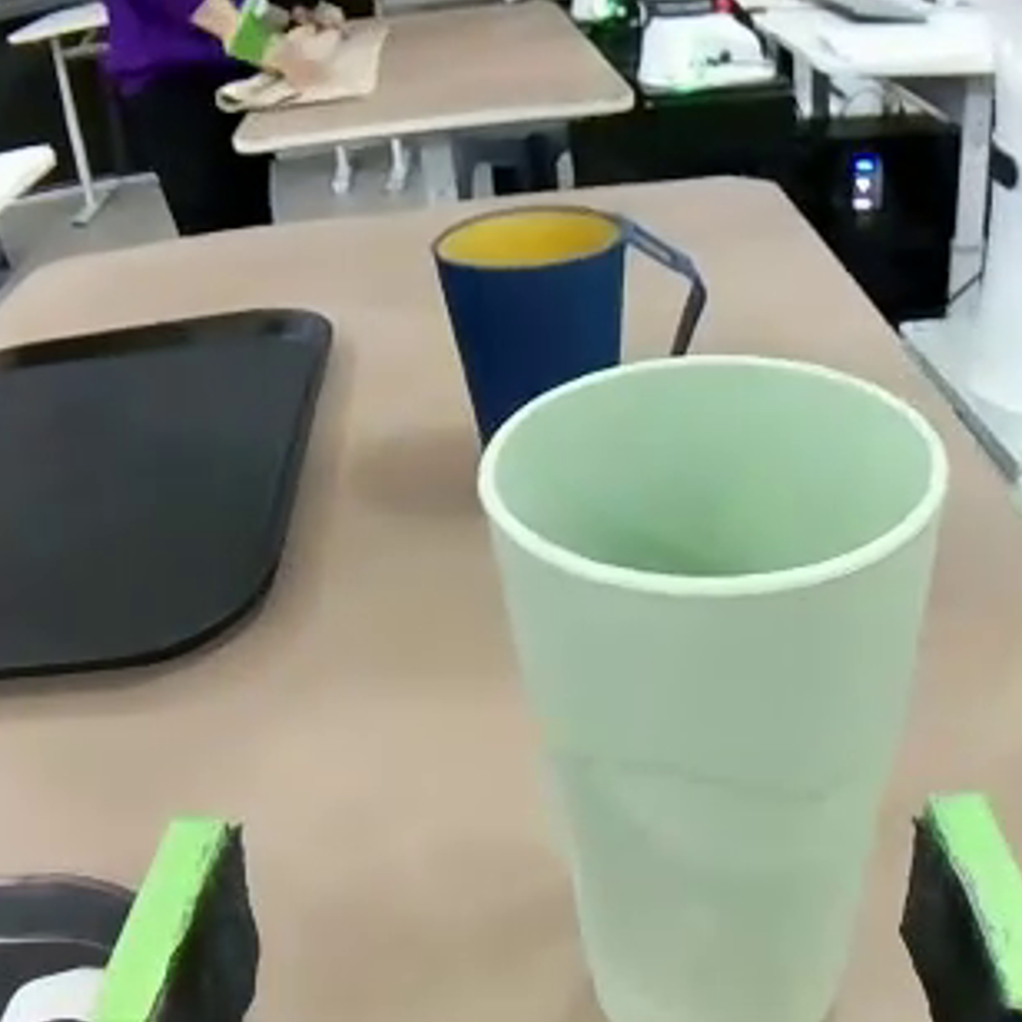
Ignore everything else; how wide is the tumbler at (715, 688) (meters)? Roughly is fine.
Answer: Just about 0.07 m.
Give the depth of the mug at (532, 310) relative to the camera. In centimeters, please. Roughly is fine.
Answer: Around 45 cm.
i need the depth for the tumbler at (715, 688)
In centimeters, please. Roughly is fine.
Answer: About 20 cm from the camera.
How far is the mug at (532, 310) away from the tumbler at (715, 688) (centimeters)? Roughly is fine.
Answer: Around 27 cm.
